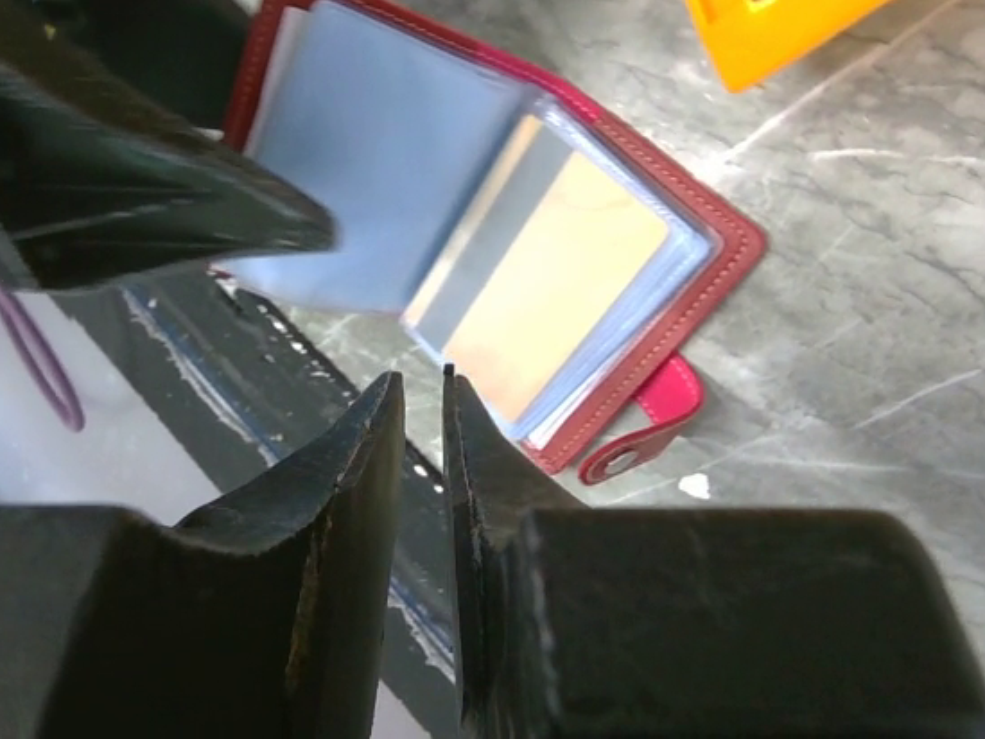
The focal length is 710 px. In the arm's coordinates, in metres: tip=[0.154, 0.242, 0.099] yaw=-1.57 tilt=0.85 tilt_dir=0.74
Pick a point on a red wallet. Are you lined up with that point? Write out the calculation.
Red wallet: at (652, 375)
Spot straight below the gripper: (596, 306)
Offset right in the picture ≈ 0.016 m
Offset up in the picture ≈ -0.021 m
Picture right, in the arm's axes = (cos(yaw), sin(yaw)) = (cos(-1.57), sin(-1.57)) = (0.001, -1.000)
Picture up, in the arm's axes = (-sin(yaw), cos(yaw)) = (1.000, 0.001)
Move = offset right × picture right + offset up × picture up = 0.016 × (0.001, -1.000) + (-0.021) × (1.000, 0.001) = (-0.021, -0.016) m
Target = tip + move = (0.154, 0.242) + (-0.021, -0.016) = (0.133, 0.226) m
Length of the move = √((-0.021)² + (-0.016)²) = 0.026 m
Lined up (within 0.02 m)? 0.026 ≥ 0.02, so no
